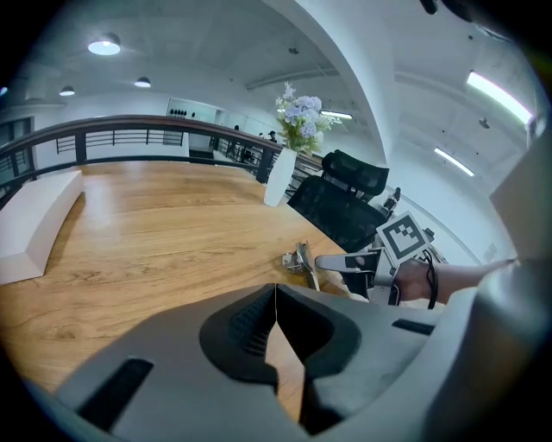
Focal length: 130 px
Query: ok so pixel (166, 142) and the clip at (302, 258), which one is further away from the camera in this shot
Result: Pixel (166, 142).
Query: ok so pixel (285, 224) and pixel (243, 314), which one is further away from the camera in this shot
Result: Pixel (285, 224).
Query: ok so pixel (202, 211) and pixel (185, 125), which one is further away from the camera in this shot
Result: Pixel (185, 125).
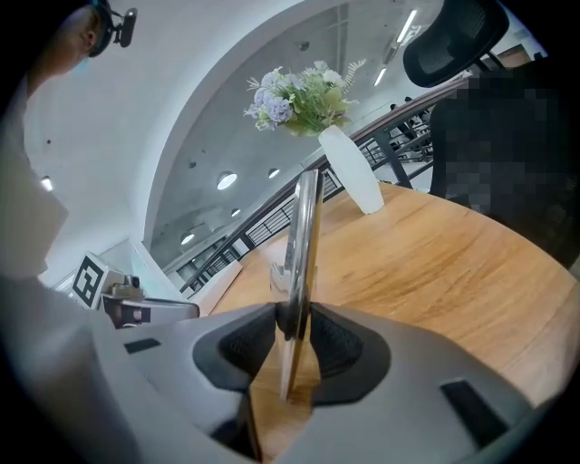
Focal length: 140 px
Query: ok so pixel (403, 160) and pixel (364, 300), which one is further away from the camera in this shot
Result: Pixel (403, 160).
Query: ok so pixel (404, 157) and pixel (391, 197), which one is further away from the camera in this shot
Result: Pixel (404, 157).
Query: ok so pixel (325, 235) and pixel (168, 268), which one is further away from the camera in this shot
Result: Pixel (168, 268).
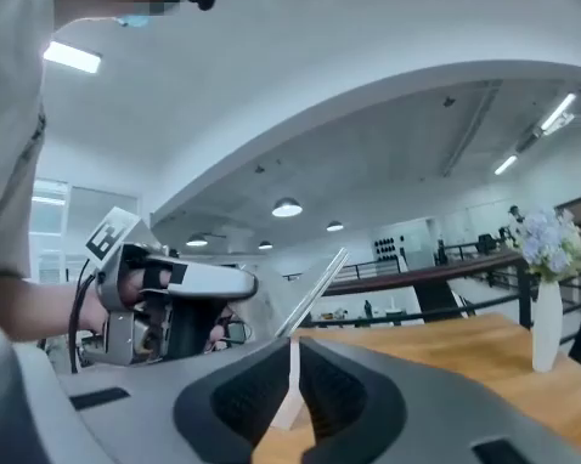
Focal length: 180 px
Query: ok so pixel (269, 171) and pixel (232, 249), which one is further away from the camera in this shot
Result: Pixel (232, 249).
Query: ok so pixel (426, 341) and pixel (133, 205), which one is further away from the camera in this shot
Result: Pixel (133, 205).
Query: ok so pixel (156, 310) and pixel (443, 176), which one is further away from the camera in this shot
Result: Pixel (443, 176).
